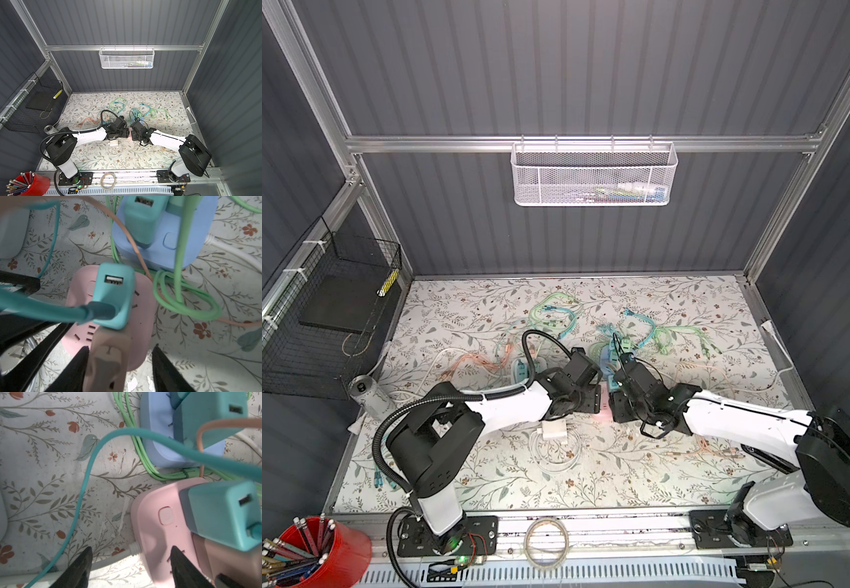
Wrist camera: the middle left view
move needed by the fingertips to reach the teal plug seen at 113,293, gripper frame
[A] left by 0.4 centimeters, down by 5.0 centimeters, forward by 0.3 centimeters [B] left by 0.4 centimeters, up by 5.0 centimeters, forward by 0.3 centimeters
B
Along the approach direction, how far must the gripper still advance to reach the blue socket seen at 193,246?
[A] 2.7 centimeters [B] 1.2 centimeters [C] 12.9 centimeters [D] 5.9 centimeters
D
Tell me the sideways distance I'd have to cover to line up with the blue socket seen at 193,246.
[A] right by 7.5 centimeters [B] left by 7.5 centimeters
A
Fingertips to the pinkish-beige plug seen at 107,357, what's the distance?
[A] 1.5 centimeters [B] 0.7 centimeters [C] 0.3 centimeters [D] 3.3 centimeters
D
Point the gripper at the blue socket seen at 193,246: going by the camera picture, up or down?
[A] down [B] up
B
